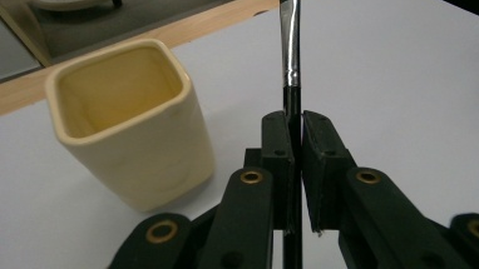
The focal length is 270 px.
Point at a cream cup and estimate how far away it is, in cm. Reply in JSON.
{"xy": [128, 129], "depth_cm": 15.5}
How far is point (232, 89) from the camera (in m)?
0.326
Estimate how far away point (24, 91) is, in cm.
35.2
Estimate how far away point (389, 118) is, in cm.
29.5
